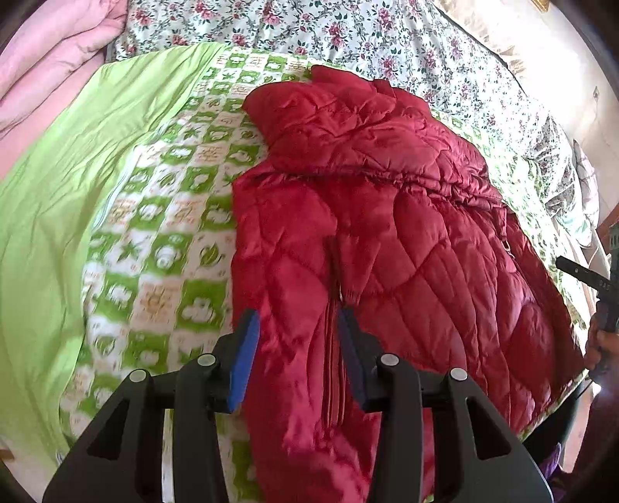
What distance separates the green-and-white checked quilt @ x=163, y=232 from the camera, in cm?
19.7 cm.
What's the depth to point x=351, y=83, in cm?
34.8 cm.
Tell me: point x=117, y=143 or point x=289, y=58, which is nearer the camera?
Point x=117, y=143.
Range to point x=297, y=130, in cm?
22.5 cm.
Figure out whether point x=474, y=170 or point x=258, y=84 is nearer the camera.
Point x=474, y=170.
